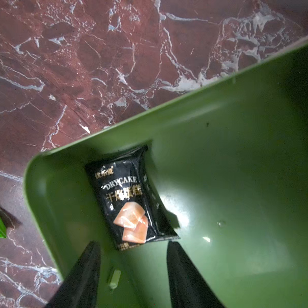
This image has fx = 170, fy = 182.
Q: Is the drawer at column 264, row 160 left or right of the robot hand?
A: right
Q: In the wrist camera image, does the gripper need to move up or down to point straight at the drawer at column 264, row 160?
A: up
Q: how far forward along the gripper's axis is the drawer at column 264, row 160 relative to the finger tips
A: approximately 47 mm
